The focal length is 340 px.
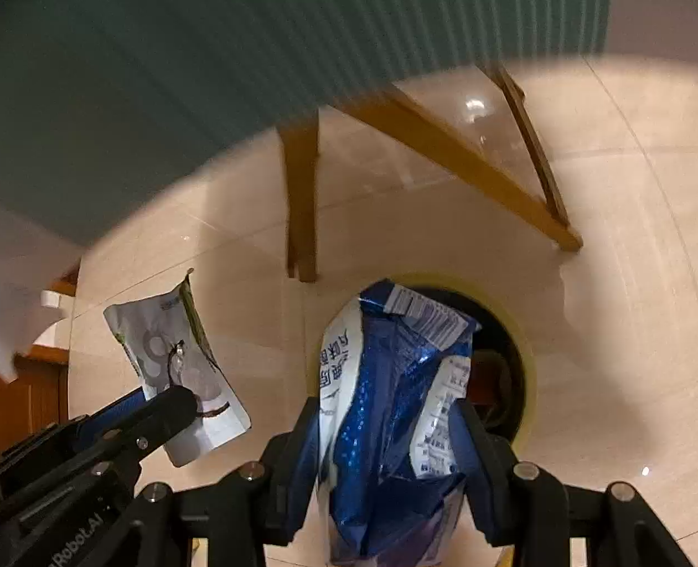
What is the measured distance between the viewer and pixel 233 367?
73.9cm

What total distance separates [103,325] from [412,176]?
1.283 metres

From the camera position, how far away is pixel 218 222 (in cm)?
90.6

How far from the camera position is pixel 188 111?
2.96 inches

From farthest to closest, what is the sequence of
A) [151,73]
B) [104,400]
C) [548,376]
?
[104,400], [548,376], [151,73]

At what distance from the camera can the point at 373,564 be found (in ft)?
0.230

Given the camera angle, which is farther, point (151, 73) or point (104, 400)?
point (104, 400)

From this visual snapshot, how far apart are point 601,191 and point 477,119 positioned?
308mm

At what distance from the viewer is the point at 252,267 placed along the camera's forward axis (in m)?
0.794

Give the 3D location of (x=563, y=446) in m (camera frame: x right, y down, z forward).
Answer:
(0.335, 0.253, 0.411)

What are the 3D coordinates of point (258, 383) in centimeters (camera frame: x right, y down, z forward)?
(-20.1, 21.2, 69.6)

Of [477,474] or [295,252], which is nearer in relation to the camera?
[477,474]

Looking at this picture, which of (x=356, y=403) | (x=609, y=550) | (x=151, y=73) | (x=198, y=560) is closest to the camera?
(x=609, y=550)

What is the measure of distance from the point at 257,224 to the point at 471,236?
51.7 centimetres

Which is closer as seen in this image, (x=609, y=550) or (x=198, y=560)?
(x=609, y=550)

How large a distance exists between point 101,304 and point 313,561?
1283 mm

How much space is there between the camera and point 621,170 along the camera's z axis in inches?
18.97

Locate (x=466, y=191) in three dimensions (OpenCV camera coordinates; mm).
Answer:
(222, -182, 610)

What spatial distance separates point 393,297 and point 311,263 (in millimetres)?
472

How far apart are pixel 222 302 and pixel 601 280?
0.823 m

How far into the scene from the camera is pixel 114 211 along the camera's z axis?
4.50 inches

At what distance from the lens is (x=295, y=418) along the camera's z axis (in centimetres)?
63.4

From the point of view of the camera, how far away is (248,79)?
69 millimetres
